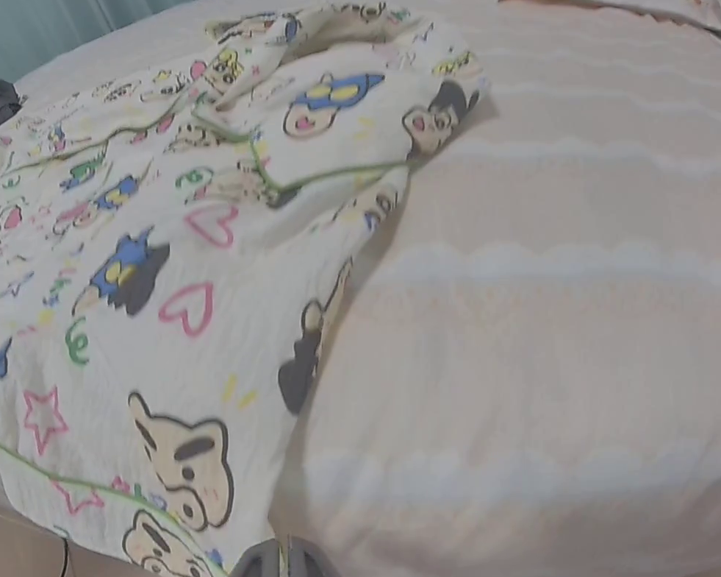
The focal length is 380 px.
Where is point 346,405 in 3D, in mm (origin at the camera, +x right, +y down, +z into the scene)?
(-4, 37, 118)

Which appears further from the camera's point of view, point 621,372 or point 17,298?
point 17,298

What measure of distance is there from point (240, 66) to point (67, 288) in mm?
235

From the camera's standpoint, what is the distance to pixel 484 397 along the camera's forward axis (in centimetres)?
11.6

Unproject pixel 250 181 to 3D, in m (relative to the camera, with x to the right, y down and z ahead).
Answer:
(-0.051, -0.053, 0.177)

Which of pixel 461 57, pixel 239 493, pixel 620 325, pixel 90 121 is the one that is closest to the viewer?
pixel 239 493

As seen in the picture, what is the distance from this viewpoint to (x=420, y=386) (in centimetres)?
12.0

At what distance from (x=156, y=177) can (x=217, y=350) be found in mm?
139

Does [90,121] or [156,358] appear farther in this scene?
[90,121]

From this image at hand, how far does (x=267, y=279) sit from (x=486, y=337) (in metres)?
0.078

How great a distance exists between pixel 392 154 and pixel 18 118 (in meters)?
0.780

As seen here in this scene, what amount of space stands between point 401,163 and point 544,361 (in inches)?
4.42

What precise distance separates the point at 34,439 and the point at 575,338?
0.682 ft

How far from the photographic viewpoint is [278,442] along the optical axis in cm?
10.8

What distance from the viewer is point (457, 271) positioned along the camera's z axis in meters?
0.146

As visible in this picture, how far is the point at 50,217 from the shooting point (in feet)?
0.683

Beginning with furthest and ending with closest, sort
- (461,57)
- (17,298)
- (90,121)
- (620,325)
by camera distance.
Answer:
(90,121)
(461,57)
(17,298)
(620,325)

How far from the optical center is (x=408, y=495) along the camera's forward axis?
0.110 meters

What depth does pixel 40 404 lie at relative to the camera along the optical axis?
11.3 centimetres

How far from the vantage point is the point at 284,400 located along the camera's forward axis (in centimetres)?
11.2

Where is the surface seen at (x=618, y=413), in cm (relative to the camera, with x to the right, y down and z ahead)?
(8.4, 3.6, 10.9)

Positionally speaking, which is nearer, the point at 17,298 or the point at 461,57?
the point at 17,298

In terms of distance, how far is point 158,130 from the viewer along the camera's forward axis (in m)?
0.253
